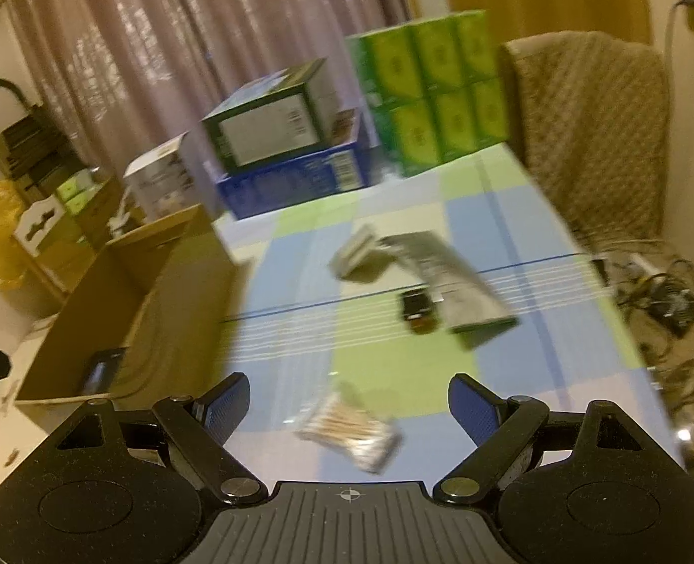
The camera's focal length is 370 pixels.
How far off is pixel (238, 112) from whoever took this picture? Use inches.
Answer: 22.5 in.
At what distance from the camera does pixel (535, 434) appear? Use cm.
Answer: 7.2 cm.
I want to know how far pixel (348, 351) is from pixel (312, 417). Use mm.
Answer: 88 mm.
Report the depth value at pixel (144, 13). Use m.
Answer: 1.173 m.
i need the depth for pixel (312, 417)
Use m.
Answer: 0.347 m.
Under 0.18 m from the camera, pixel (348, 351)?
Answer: No.
